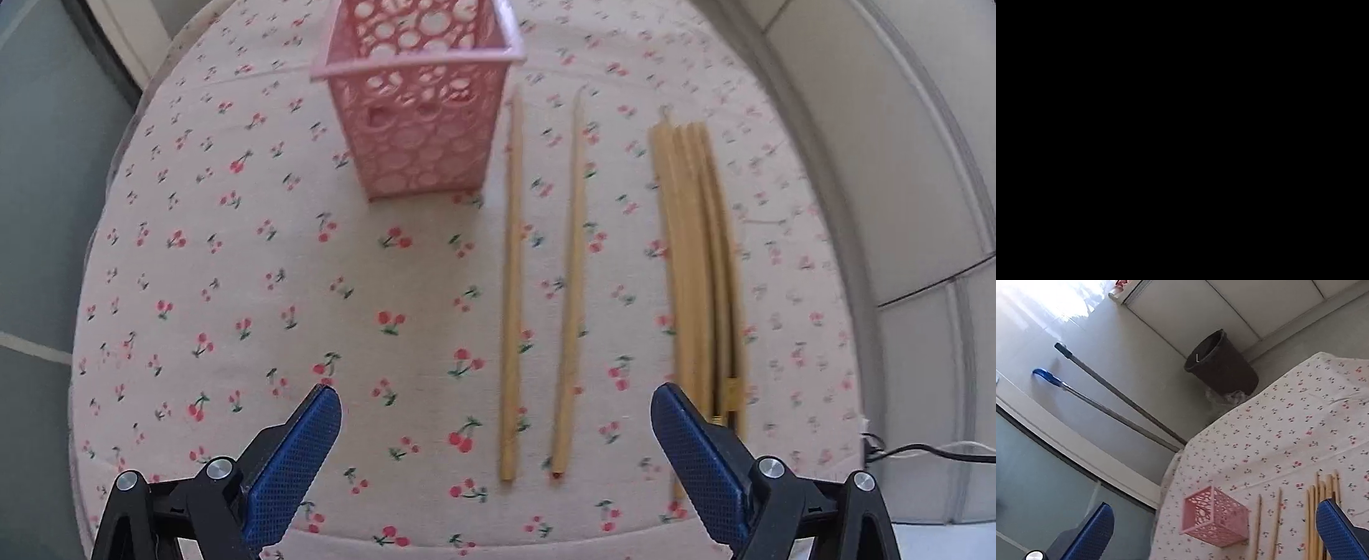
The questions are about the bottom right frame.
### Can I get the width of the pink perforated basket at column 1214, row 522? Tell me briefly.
For the pink perforated basket at column 1214, row 522, the width is 126 mm.

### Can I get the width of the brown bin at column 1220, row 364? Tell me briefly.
For the brown bin at column 1220, row 364, the width is 220 mm.

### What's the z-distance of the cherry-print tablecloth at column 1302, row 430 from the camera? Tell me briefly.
The distance between the lens and the cherry-print tablecloth at column 1302, row 430 is 464 mm.

